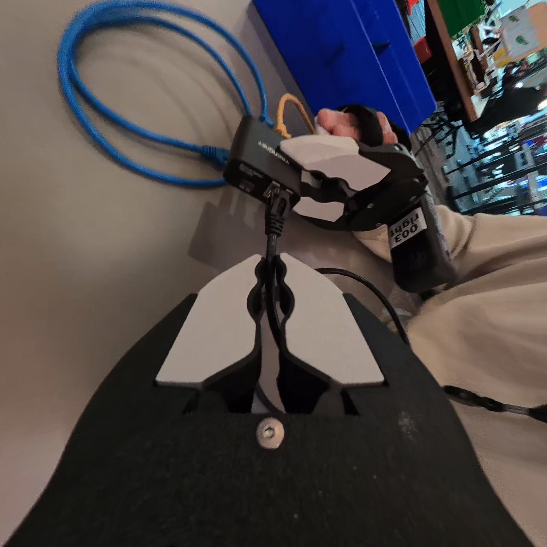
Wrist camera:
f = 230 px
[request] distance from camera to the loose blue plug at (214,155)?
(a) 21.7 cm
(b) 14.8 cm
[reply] a
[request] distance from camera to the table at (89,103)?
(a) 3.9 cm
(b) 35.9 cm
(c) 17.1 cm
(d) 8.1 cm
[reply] c
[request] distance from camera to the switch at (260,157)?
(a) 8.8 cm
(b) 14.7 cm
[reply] b
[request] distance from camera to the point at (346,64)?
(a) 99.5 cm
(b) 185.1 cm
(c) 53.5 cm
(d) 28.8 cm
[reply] d
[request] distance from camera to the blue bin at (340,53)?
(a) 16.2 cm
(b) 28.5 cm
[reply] b
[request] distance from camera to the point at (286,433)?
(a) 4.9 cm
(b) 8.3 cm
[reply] a
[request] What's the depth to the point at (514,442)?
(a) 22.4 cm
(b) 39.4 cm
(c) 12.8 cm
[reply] a
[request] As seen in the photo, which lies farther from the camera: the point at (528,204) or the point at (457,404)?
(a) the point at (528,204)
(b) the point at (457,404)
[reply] a
